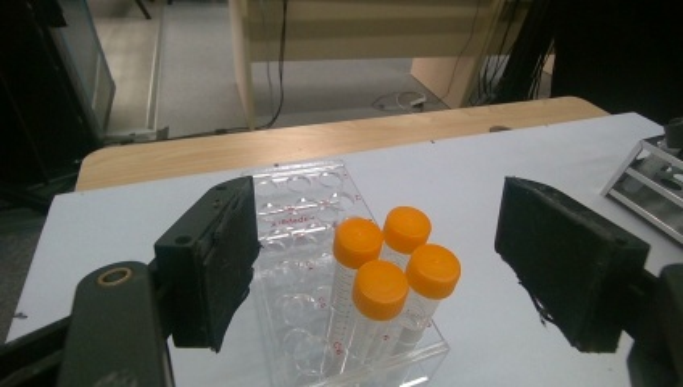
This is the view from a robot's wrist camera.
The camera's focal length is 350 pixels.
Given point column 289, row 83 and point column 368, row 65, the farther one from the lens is point column 368, row 65.
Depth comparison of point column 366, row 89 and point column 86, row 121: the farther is point column 366, row 89.
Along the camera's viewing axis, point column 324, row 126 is 0.5 metres out.
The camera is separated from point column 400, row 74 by 2.4 metres.
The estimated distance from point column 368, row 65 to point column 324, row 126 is 2.1 metres.
